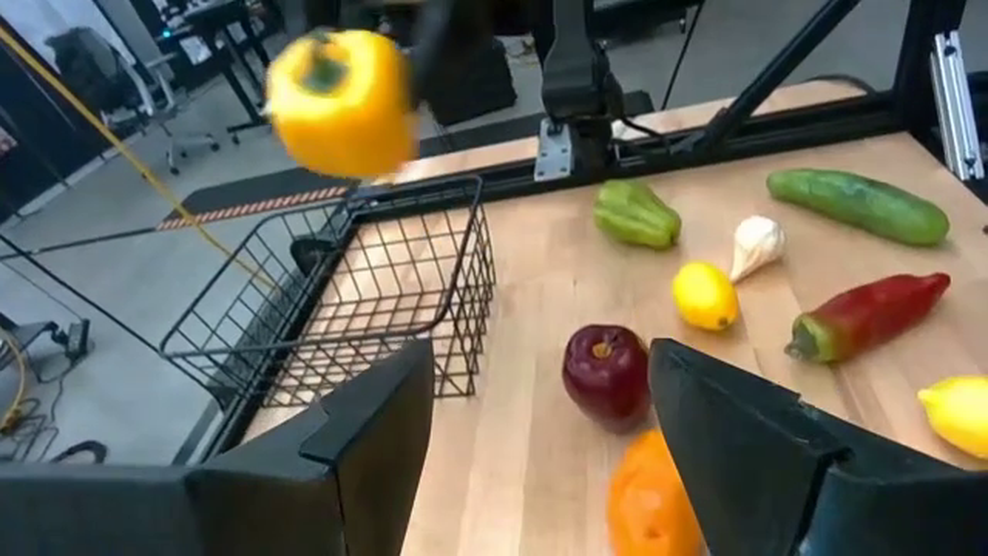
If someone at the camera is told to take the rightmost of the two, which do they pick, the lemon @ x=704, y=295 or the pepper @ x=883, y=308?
the pepper
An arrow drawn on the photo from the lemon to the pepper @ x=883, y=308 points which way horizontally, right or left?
right
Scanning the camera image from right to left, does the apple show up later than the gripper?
no
